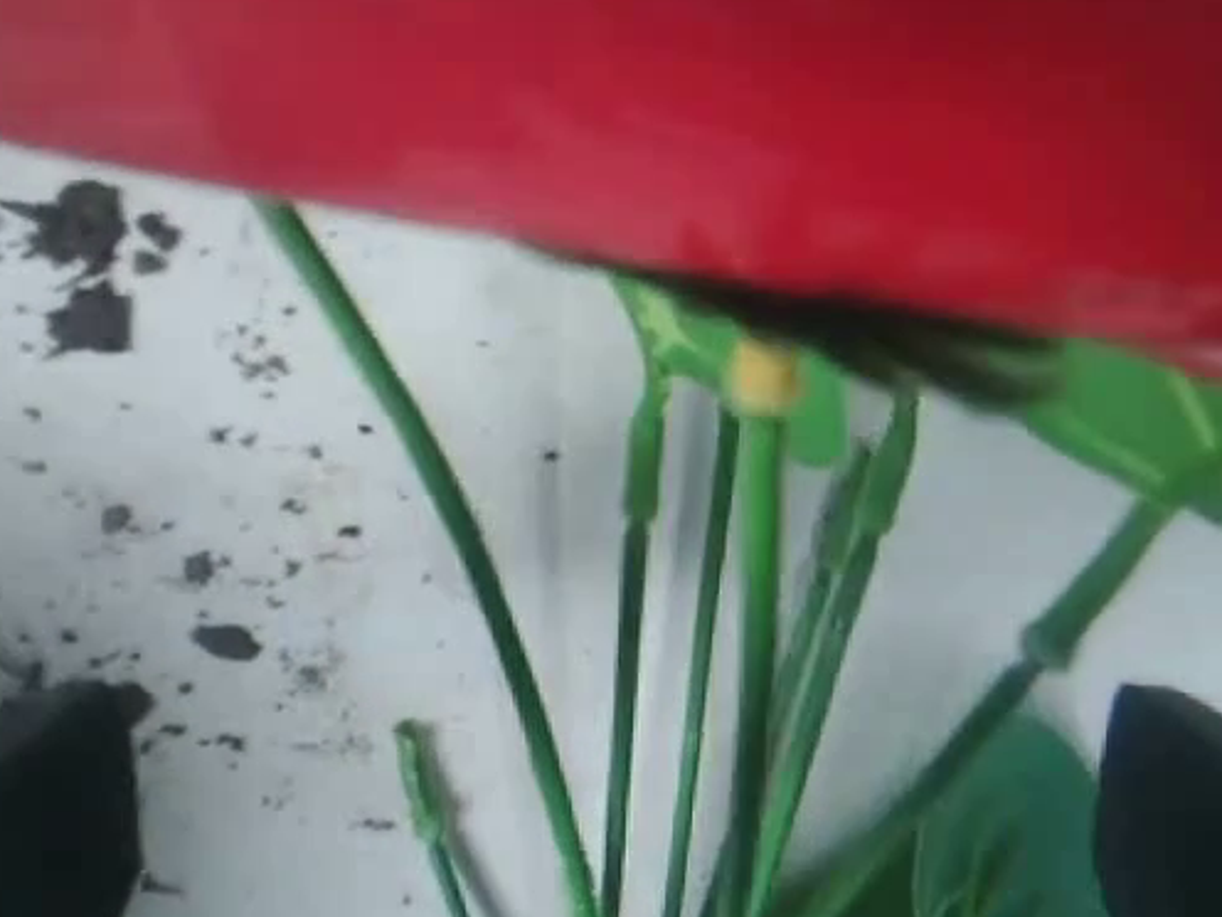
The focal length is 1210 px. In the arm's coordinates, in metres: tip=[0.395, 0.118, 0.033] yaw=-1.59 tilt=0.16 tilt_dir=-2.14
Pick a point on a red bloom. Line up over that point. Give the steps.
Red bloom: at (708, 77)
Going straight down, the gripper lands at: (568, 506)
Error right in the image ≈ -0.004 m
Error up in the image ≈ 0.073 m
Image right, in the arm's axes = (cos(yaw), sin(yaw)) = (cos(-1.59), sin(-1.59)) = (-0.019, -1.000)
Image up, in the arm's axes = (-sin(yaw), cos(yaw)) = (1.000, -0.019)
Move = error right * image right + error up * image up = -0.004 * (-0.019, -1.000) + 0.073 * (1.000, -0.019) = (0.073, 0.003) m
New position = tip + move = (0.395, 0.118) + (0.073, 0.003) = (0.468, 0.121) m
Length of the move = sqrt(0.073^2 + 0.003^2) = 0.073 m
Lined up to begin with (within 0.02 m)? 0.073 >= 0.02, so no
